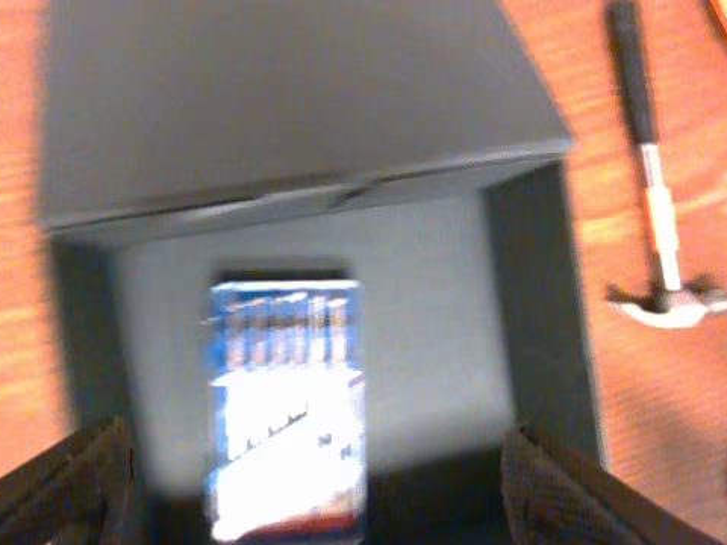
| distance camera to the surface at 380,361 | 10.3 inches |
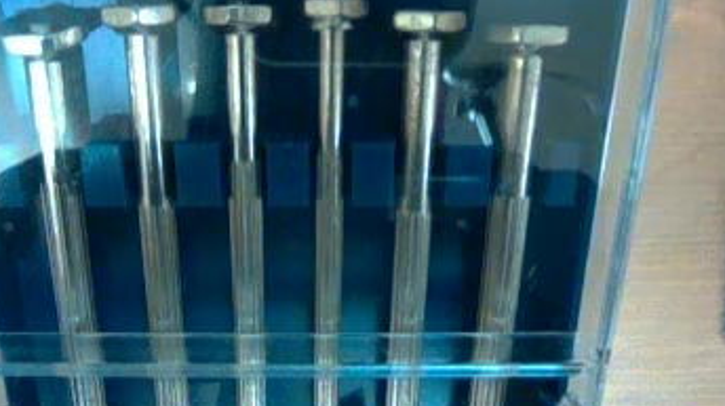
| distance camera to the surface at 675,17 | 9.8 inches |
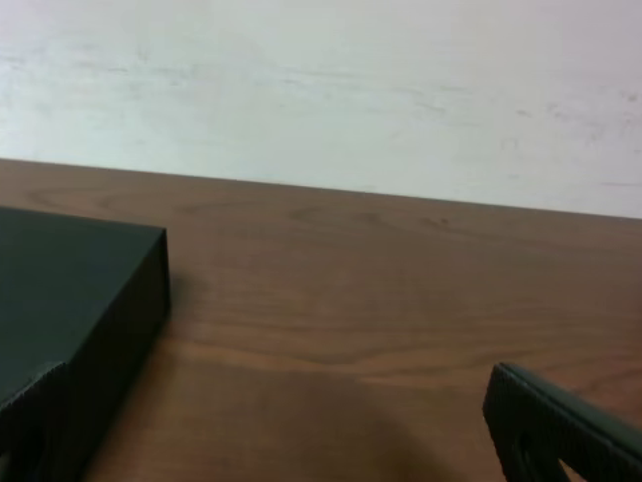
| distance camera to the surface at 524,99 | 22.6 inches |
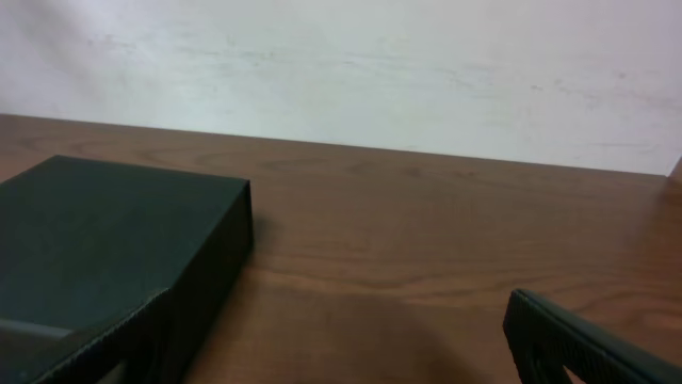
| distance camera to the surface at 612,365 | 2.4 inches |
